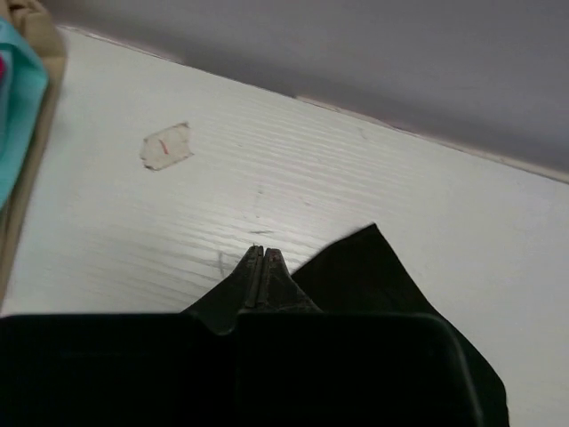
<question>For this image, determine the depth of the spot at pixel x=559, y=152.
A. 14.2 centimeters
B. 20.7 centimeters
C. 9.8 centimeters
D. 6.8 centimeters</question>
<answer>B</answer>
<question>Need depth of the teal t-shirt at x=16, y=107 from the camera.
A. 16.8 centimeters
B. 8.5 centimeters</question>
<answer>A</answer>
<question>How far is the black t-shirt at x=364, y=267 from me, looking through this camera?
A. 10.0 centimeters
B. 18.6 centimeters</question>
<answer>B</answer>
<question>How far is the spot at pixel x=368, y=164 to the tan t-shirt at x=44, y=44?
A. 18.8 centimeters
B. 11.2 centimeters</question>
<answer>A</answer>
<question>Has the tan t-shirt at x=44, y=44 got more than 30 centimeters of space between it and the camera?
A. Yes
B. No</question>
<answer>B</answer>
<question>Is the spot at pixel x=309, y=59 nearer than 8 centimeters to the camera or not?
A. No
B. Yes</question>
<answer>A</answer>
